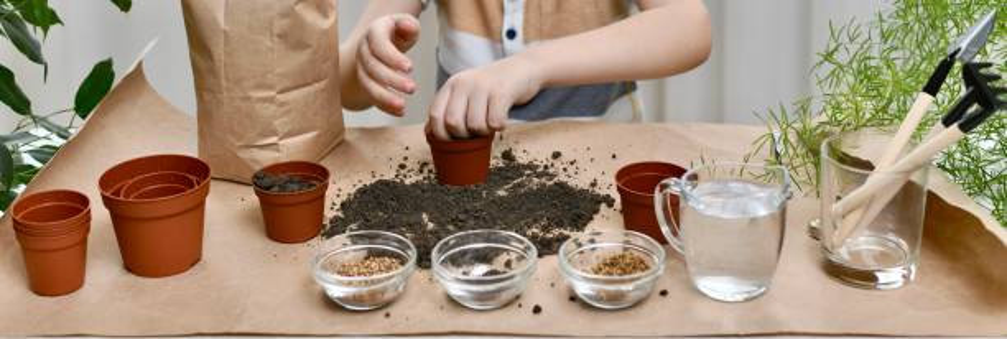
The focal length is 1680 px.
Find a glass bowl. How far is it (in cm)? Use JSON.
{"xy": [484, 267], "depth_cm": 128.9}
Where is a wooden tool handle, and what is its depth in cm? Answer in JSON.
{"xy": [889, 160], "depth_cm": 124.3}
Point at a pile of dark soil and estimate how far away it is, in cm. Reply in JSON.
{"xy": [474, 206], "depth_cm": 141.0}
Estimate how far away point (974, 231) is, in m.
1.262
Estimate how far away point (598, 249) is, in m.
1.303
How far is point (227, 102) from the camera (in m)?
1.465
